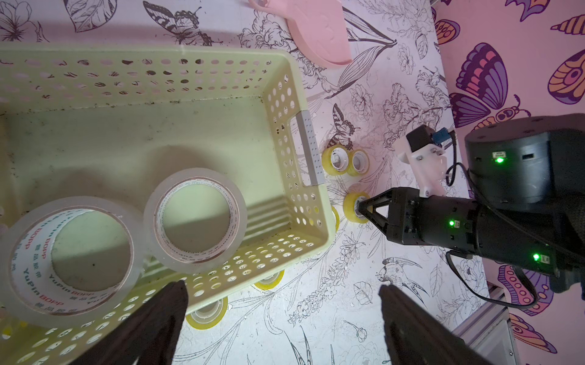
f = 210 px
**how much distance between gripper fingers and the pale yellow-green storage box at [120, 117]**
approximately 25.2cm

**I need to line up with the pink scoop. How far sideways?**
right by 5.6cm

**Sideways distance, fingertips to the small yellow roll at [334, 157]?**
right by 8.5cm

**in the cam frame, jaws up or down toward the pink scoop**
up

